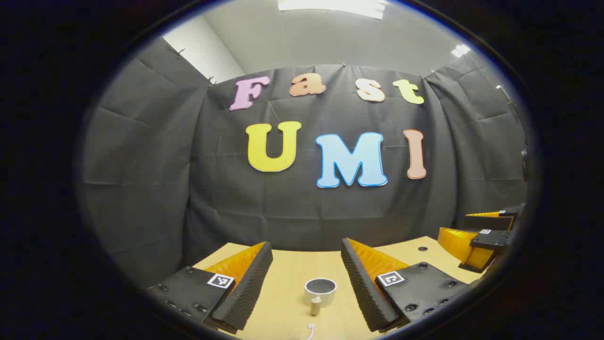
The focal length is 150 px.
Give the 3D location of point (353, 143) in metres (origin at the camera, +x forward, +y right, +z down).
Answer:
(0.654, 0.232, -0.157)

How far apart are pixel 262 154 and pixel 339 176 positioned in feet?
1.23

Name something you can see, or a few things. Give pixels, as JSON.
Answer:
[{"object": "white round cup", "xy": [320, 289]}, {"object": "white toothbrush", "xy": [310, 331]}, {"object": "pale wooden worktop", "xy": [288, 269]}]

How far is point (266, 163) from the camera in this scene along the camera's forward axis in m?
0.69

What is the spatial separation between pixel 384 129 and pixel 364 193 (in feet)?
1.24

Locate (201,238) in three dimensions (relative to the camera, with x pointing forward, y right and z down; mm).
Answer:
(695, -622, 454)

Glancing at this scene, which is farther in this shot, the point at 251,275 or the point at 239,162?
the point at 239,162

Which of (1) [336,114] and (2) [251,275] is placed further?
(1) [336,114]

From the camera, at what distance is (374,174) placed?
62.4 cm

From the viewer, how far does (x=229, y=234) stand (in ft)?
2.27

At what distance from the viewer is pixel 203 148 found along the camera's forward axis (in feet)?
2.37

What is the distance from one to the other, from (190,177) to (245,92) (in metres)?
0.66

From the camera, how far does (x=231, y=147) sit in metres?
0.72

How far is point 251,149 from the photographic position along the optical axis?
0.69 meters

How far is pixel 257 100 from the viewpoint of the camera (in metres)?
0.73

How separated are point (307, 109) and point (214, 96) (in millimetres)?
643

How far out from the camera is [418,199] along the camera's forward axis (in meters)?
0.60
